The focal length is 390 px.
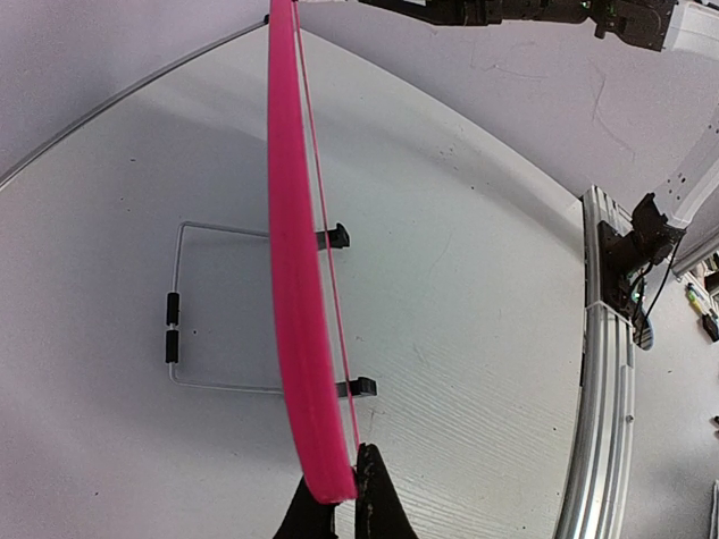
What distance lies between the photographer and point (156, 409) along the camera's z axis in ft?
0.862

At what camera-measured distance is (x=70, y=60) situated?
32.3 cm

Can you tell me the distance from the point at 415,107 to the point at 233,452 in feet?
1.897

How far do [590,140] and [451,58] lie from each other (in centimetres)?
30.3

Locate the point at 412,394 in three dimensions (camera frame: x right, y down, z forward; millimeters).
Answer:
(50, 117, 349)

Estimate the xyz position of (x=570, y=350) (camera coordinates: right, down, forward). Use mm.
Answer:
(281, 108, 456)

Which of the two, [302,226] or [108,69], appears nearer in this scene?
[302,226]

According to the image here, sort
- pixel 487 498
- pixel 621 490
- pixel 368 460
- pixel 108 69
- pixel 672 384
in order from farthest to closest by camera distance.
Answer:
pixel 672 384, pixel 108 69, pixel 621 490, pixel 487 498, pixel 368 460

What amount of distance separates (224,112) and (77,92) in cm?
20.3

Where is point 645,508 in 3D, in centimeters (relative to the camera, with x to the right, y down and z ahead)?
(39.6, 33.1, 36.1)

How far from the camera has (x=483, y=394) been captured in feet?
1.232

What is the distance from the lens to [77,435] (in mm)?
226

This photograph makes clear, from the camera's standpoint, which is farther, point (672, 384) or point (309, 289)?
point (672, 384)

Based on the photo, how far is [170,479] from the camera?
240 millimetres

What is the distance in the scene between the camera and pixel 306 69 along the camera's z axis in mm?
572

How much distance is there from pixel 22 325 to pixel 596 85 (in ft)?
2.800

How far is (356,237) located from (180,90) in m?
0.322

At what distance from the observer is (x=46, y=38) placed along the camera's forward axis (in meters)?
0.270

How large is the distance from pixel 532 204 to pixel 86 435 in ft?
2.159

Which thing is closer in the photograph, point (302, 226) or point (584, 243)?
point (302, 226)

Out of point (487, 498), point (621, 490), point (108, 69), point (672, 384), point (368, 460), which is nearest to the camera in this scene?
point (368, 460)

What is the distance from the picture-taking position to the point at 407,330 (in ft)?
1.257

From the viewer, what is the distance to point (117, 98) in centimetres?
41.8
